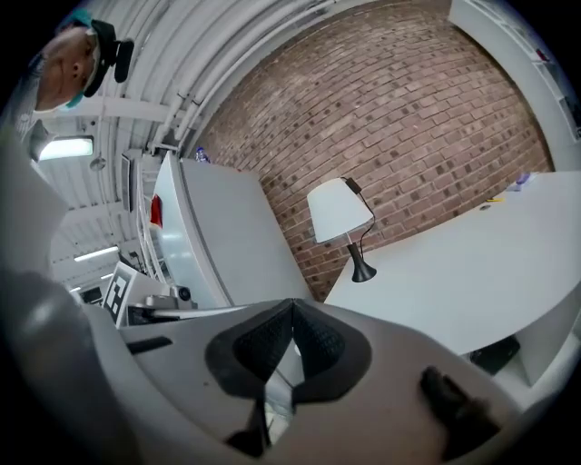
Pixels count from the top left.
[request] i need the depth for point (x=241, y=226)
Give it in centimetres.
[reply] about 61.8 centimetres
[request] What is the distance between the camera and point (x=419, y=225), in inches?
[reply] about 22.3 inches
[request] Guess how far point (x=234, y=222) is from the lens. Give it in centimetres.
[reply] about 59.5 centimetres
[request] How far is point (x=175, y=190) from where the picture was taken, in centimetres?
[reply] about 40.2 centimetres
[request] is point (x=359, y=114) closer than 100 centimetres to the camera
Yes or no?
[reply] yes
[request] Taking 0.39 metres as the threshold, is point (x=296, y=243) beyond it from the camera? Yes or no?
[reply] yes
